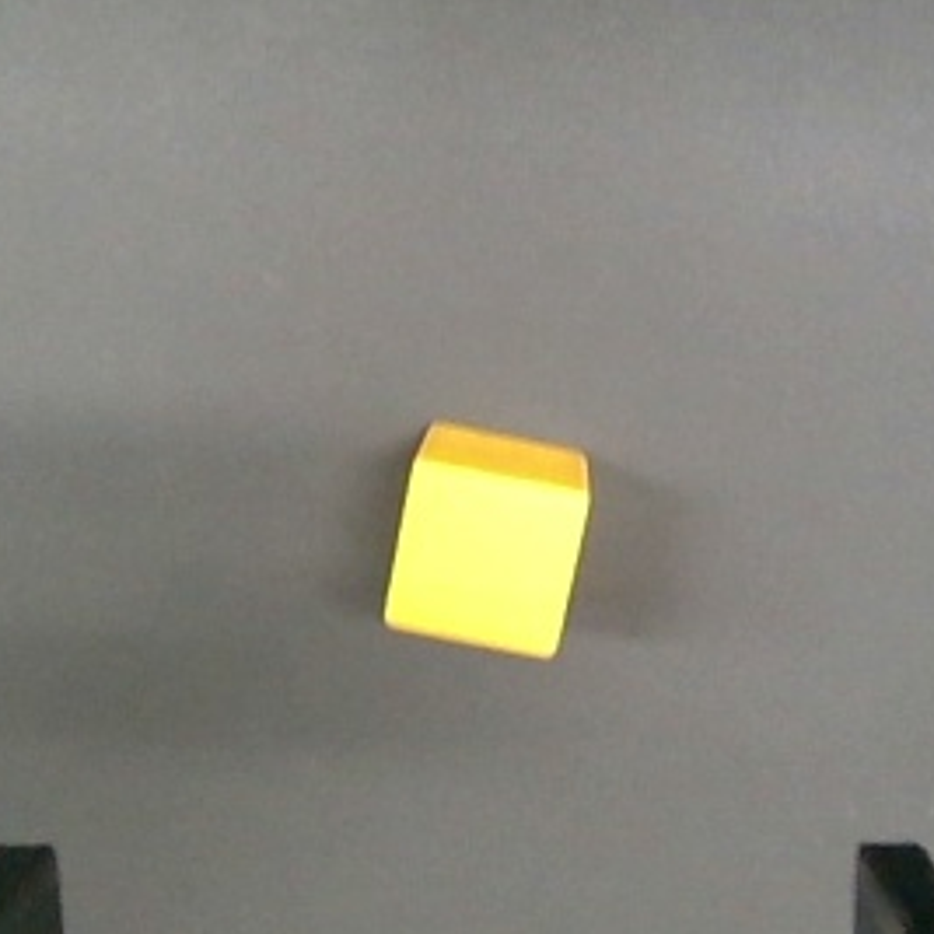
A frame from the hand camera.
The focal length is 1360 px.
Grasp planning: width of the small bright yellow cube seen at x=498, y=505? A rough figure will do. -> 5 centimetres
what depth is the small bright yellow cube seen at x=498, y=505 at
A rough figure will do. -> 37 centimetres
